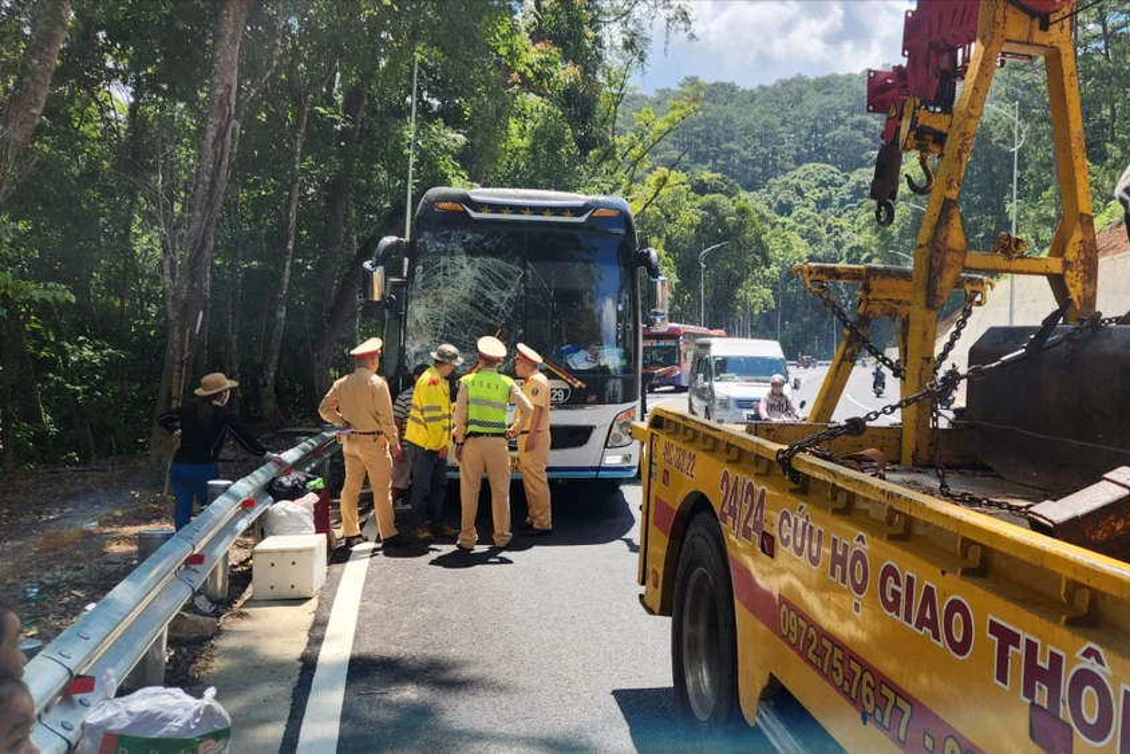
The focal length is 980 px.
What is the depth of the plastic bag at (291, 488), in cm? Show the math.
Edges: (267, 491), (321, 480)
Actual size ≈ 43.1 cm
Size in pixels = √((321 - 267)² + (491 - 480)²) = 55 px
Distance = focal length · actual size / size in pixels = 980 · 43.1 / 55 = 768.0 cm
